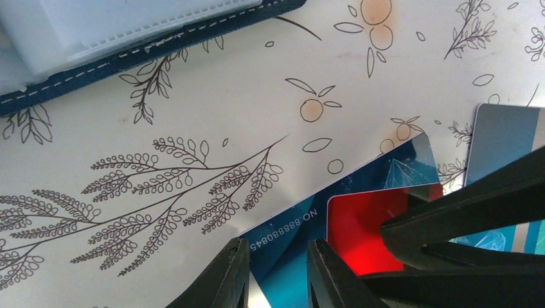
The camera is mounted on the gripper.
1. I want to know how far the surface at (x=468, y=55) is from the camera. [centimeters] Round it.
11 centimeters.
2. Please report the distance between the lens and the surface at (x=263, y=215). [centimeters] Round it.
10 centimeters.
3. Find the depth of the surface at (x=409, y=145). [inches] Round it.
4 inches.
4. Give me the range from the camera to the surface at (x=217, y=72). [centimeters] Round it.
9 centimeters.
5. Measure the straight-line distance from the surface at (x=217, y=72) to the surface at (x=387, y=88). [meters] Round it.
0.06 meters.
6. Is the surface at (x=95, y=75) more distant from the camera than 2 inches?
Yep.
